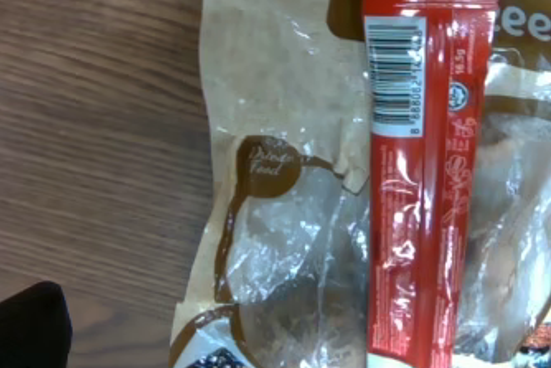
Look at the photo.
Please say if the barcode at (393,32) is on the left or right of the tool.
right

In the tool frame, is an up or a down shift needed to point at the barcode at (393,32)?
up

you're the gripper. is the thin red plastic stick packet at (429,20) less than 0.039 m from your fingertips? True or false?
false

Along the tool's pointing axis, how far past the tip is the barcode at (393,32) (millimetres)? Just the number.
64

